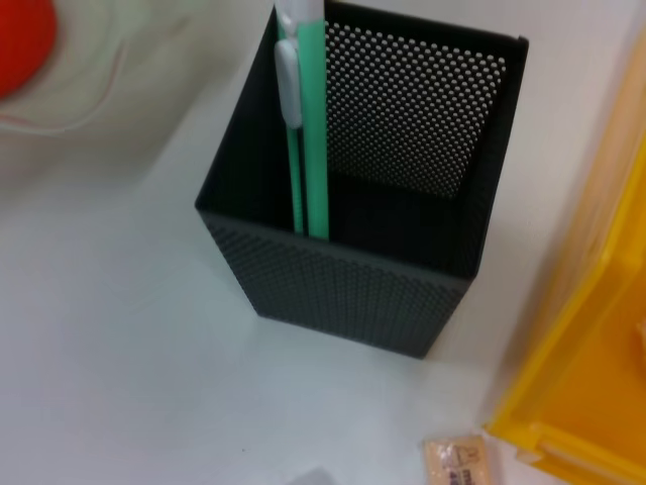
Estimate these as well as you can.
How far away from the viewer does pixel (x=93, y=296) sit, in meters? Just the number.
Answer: 0.258
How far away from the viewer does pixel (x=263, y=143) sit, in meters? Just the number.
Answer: 0.191
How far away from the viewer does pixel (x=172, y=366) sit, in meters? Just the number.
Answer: 0.246
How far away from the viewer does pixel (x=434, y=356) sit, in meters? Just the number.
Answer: 0.245
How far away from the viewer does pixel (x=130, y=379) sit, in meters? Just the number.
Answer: 0.245
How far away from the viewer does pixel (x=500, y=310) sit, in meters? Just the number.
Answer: 0.250
